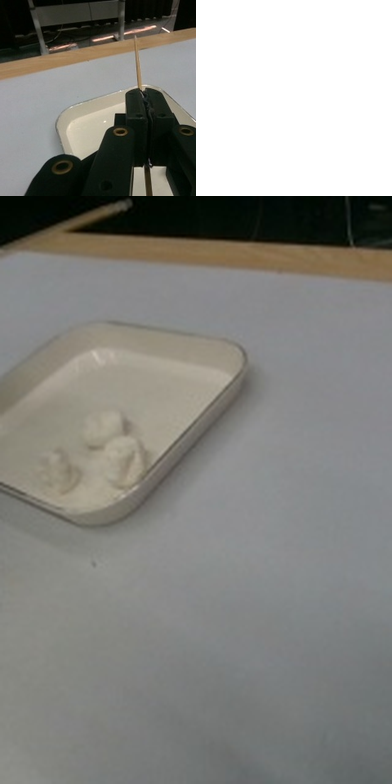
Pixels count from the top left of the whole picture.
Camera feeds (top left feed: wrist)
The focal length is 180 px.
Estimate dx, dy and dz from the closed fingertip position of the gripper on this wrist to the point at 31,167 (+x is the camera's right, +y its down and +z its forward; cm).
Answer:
(-9.5, 6.4, 8.5)

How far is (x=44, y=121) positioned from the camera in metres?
0.24

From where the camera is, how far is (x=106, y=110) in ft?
0.81

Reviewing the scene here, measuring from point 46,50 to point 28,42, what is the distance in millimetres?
280

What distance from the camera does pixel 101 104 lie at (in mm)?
244

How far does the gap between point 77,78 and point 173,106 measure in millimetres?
165

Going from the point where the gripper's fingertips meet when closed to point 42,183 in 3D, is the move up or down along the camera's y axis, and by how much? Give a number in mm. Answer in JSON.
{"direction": "down", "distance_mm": 17}

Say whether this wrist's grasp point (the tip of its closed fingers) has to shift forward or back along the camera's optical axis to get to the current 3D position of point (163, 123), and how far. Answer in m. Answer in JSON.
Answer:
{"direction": "back", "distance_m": 0.038}

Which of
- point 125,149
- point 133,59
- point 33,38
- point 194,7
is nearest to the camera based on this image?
point 125,149

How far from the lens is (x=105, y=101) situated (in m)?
0.24

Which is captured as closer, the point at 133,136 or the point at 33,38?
the point at 133,136

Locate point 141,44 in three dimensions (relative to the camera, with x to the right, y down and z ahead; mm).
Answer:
(111, -136, 438)

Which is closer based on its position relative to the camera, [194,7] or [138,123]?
[138,123]

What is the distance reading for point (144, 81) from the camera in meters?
0.29

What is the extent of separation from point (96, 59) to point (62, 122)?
0.572 ft

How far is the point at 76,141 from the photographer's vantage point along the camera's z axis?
0.21m

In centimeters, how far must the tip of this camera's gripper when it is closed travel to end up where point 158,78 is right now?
20.6

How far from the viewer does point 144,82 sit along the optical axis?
291 mm

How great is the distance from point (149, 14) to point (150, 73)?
7.542 feet

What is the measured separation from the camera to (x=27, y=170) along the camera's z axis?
194 millimetres

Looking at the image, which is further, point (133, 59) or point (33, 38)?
point (33, 38)

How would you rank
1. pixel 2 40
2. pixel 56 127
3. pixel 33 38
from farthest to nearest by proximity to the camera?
pixel 33 38, pixel 2 40, pixel 56 127

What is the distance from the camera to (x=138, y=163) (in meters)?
0.08

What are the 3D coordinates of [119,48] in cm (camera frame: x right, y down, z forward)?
(5.3, -12.0, 42.9)

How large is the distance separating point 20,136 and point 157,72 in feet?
0.77

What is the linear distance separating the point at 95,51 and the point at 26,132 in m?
0.26

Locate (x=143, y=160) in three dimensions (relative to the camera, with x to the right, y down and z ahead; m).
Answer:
(0.021, 0.029, 0.079)
